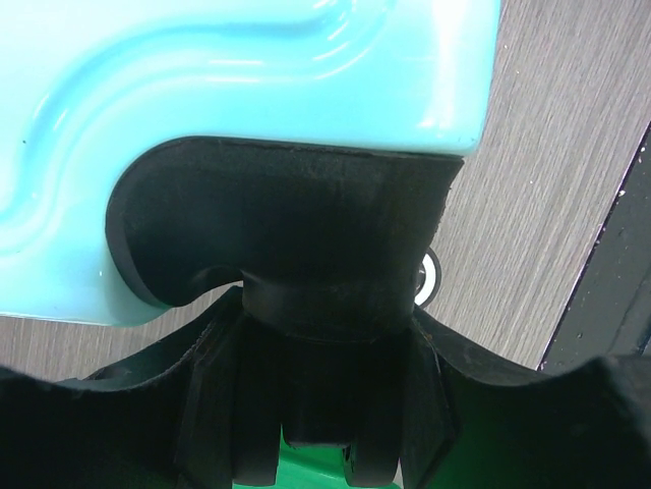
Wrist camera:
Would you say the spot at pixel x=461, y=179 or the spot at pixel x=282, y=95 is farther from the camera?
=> spot at pixel x=461, y=179
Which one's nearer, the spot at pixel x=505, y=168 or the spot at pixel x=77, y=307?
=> spot at pixel x=77, y=307
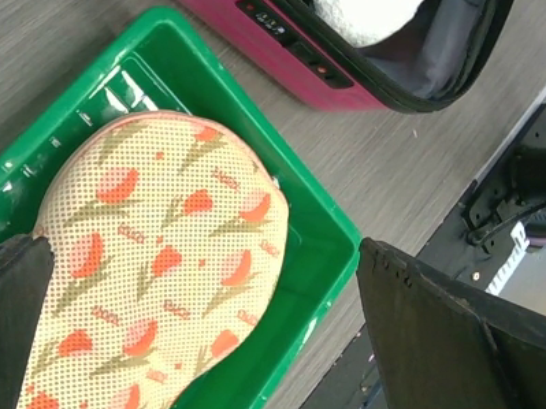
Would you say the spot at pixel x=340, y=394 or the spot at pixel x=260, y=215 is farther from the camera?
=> spot at pixel x=340, y=394
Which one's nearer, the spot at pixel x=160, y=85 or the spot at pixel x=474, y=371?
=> spot at pixel x=474, y=371
